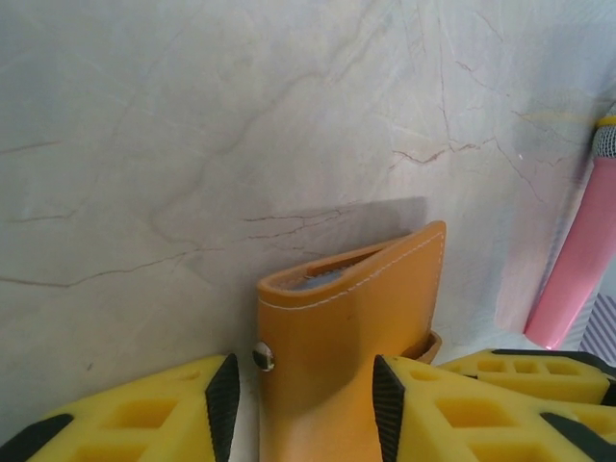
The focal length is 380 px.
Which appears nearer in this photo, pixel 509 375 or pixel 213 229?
pixel 213 229

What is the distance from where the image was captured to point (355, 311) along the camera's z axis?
0.092 meters

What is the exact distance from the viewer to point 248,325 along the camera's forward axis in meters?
0.094

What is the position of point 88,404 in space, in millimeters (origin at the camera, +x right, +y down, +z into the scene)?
(-38, 30, 66)

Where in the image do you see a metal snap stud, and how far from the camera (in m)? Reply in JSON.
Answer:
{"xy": [263, 356], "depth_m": 0.084}

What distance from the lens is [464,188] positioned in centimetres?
14.9

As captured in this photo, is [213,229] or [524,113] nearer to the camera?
[213,229]

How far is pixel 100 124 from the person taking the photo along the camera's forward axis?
0.199 ft

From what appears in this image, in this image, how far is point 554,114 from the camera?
19.4 centimetres

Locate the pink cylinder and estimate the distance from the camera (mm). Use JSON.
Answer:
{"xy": [578, 259], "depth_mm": 247}

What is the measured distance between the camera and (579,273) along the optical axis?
0.812 feet

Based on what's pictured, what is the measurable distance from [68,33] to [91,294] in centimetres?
4.2

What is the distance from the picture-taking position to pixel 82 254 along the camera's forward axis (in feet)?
0.210

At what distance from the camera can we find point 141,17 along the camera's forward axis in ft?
0.197

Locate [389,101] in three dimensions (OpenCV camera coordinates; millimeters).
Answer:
(24, -37, 106)

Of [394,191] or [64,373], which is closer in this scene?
[64,373]

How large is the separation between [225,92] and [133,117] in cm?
1.8

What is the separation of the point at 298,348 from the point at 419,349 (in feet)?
0.218

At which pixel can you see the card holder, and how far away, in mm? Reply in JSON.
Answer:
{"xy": [337, 366], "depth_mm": 93}
